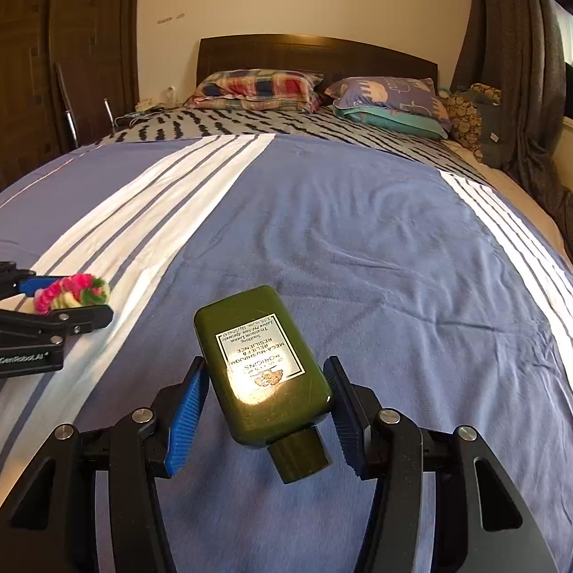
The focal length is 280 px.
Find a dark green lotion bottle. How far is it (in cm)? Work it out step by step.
Pixel: (272, 390)
Edge pixels: (220, 404), (319, 367)
Span in pixels = √((319 - 220)² + (404 - 367)²) = 106 px
Real span ≈ 3.8 cm
Depth = focal length × real span / span in pixels = 280 × 3.8 / 106 = 10.0 cm
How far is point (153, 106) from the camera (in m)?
1.500
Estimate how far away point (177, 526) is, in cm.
9.5
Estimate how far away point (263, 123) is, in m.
0.830
